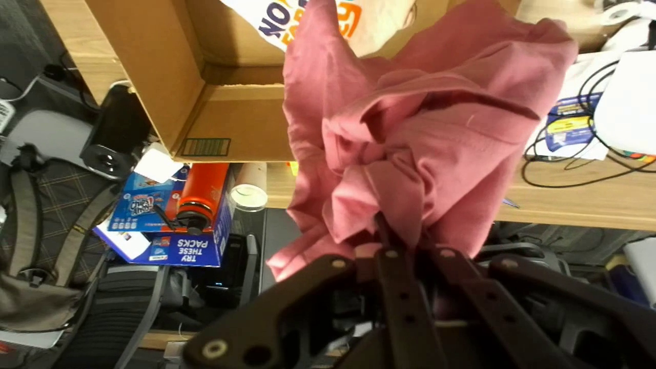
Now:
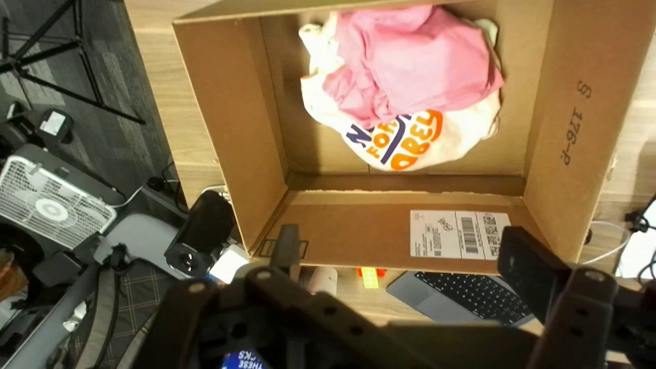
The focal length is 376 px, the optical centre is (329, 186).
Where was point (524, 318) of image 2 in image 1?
hidden
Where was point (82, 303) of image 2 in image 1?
[0, 208]
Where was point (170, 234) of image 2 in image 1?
[84, 131]
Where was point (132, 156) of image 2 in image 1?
[16, 38]
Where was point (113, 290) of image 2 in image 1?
[31, 192]
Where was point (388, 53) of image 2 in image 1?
out of view
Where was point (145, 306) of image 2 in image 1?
[72, 205]
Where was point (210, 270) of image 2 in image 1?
[134, 169]
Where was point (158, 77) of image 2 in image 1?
out of view
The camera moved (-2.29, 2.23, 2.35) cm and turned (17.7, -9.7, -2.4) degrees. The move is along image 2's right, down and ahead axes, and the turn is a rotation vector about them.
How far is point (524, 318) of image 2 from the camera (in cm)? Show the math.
Match in image 1: hidden, so can't triangulate
Depth by eye ≈ 90.5 cm
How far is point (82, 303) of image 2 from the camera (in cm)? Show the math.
Match in image 1: (0, 208)
Lens distortion: small
Without the rotation = (0, 208) rotated by (-17.7, 9.7, 2.4) degrees = (81, 308)
Parallax in y = 308 - 303 = 5 px, too small to triangulate
Depth by eye ≈ 134.8 cm
